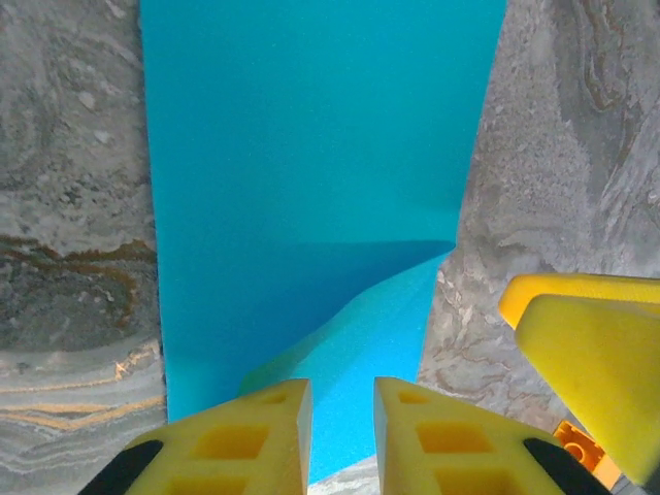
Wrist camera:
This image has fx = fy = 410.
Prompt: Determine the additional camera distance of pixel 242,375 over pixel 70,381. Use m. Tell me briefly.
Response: Looks like 0.024 metres.

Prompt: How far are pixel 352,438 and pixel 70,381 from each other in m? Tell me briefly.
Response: About 0.103 metres, straight-line.

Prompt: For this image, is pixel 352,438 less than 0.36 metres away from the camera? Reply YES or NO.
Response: YES.

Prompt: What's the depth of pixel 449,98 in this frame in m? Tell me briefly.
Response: 0.123 metres from the camera.

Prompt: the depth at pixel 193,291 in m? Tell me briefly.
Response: 0.099 metres from the camera.

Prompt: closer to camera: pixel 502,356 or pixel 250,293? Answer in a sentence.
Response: Pixel 250,293 is the nearer one.

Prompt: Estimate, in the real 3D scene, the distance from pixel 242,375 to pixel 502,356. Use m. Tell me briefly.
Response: 0.144 metres or so.

